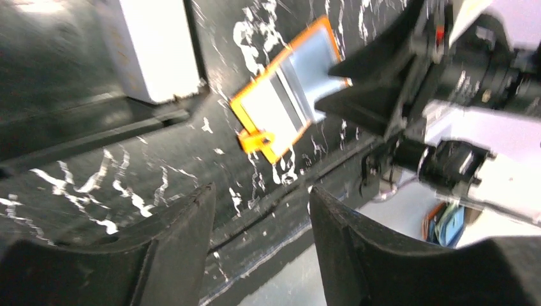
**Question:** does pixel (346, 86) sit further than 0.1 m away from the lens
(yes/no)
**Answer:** Yes

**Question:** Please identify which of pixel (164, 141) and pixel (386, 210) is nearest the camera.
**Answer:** pixel (164, 141)

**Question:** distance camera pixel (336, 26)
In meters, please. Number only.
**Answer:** 0.346

